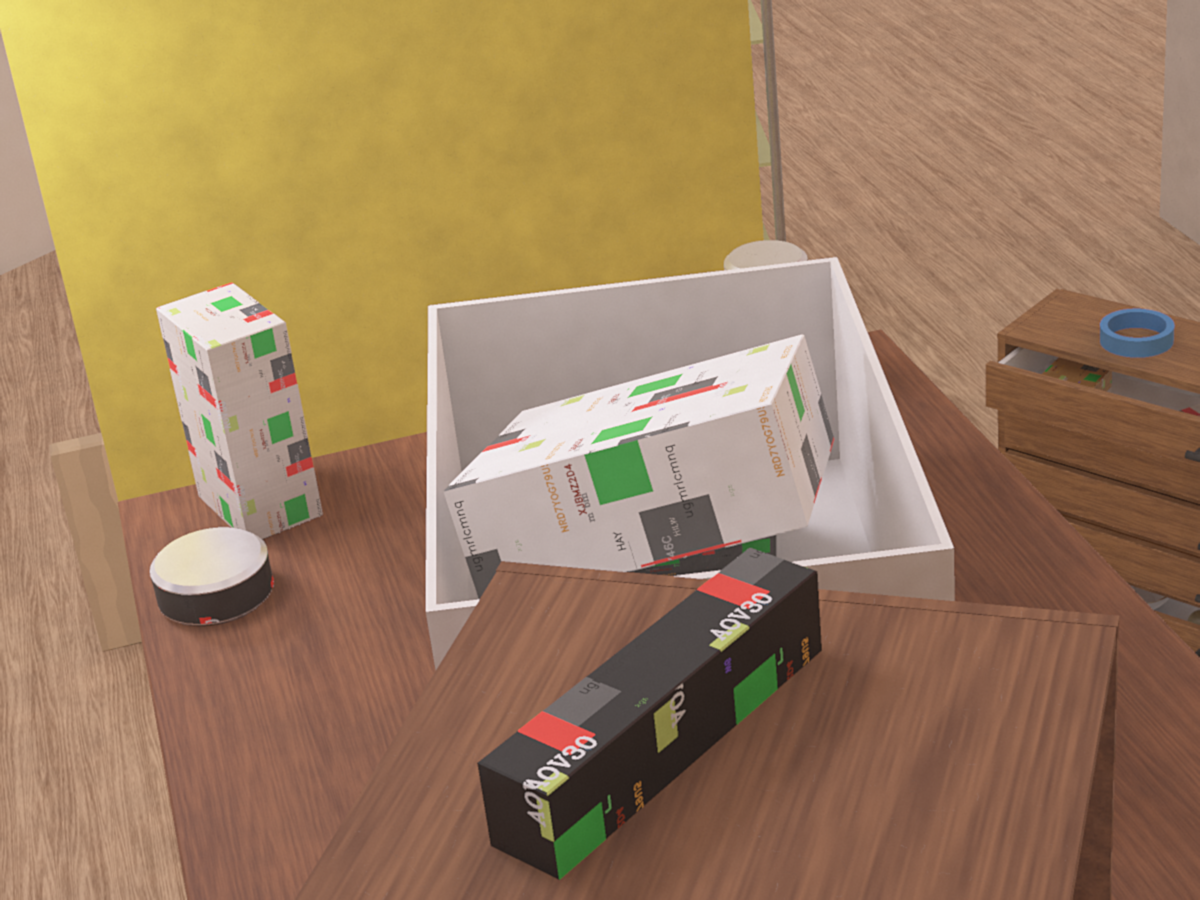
Query: Planning a pinch grasp on the can near (212,576): how wide is it (centimetres)?
Result: 8.3 cm
Query: Which is the far one, the can near (212,576) or the box near (649,712)?
Result: the can
Query: From this photo, how wide is the box near (649,712) (centimetres)?
Result: 5.8 cm
